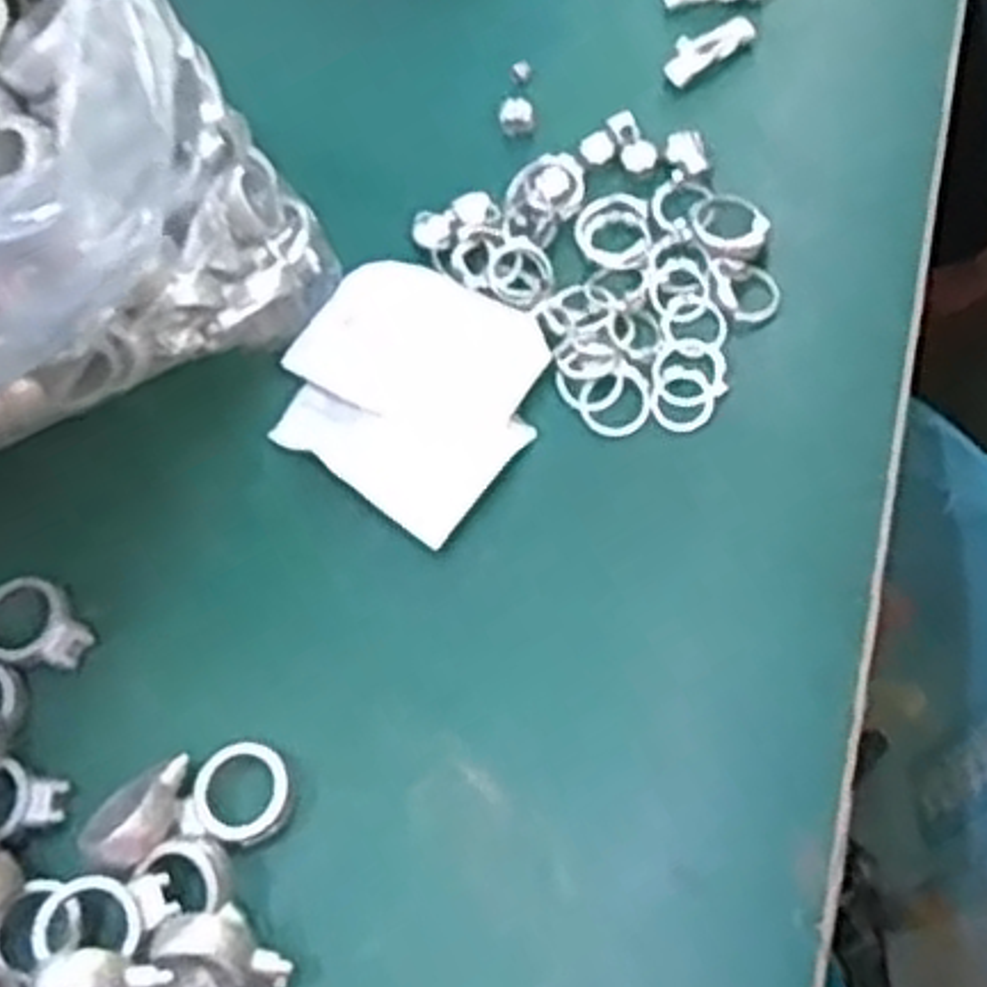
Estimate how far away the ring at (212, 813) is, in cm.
36.9
